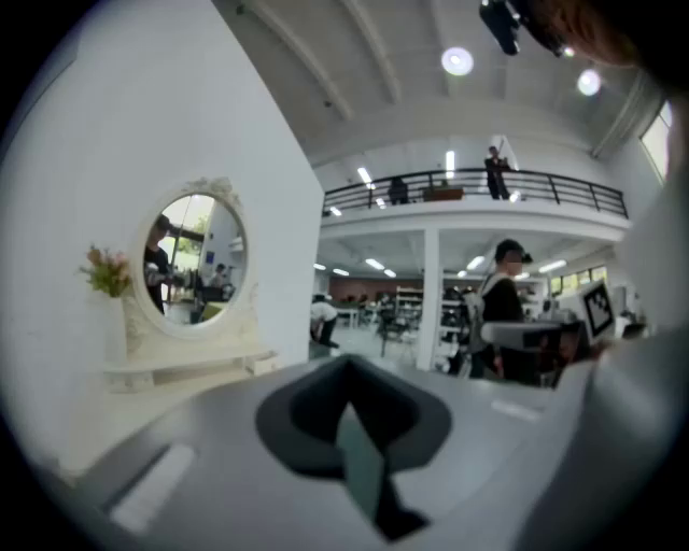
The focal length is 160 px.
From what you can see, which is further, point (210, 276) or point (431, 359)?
point (431, 359)

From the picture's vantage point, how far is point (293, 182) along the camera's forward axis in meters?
1.01

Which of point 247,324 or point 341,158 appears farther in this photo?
point 341,158

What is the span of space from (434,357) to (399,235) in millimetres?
2295

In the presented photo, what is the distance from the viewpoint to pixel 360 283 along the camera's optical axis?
5840 mm

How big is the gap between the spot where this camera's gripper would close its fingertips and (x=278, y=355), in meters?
0.75

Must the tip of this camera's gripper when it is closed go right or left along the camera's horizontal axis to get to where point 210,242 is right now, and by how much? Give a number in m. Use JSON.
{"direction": "left", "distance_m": 0.619}

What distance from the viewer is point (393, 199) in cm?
321.6

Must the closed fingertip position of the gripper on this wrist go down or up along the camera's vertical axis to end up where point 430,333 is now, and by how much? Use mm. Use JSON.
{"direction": "down", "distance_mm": 837}

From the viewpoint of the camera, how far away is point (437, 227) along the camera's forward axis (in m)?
2.45

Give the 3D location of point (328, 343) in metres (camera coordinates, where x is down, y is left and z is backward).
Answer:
(1.485, 0.350, -3.284)

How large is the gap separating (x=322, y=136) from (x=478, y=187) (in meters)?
4.09

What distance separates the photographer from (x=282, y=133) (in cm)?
86.1

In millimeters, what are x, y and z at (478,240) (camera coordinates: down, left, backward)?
(-737, -2892, -2901)

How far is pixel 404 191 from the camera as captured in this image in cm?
312.7

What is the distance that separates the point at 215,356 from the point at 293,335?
592mm

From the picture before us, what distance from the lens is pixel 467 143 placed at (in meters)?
3.03

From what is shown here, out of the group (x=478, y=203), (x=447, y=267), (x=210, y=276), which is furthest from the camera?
(x=447, y=267)

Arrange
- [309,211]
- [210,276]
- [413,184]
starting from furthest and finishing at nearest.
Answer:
[413,184] > [309,211] > [210,276]

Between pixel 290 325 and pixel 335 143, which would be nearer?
pixel 290 325

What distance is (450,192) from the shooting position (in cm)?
253.9

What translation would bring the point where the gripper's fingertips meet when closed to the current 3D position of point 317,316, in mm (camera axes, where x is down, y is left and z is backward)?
(860, 613, -3262)

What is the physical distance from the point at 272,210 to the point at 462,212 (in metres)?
2.81

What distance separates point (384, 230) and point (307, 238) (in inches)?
82.10

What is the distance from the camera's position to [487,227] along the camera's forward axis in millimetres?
2045

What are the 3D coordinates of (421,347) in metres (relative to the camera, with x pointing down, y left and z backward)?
(1.121, -1.170, -2.235)

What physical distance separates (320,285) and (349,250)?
66.98 inches
